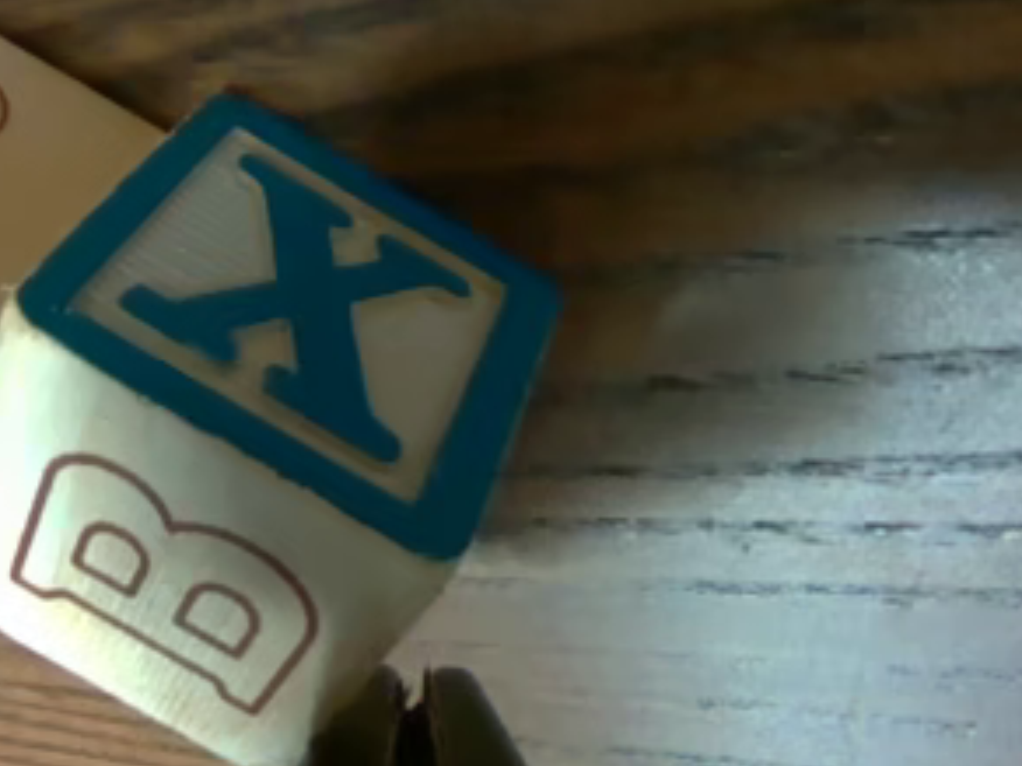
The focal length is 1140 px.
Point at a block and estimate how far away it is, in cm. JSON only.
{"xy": [264, 358], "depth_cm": 7.2}
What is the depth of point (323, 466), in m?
0.07
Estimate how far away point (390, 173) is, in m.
0.09
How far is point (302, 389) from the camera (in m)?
0.07
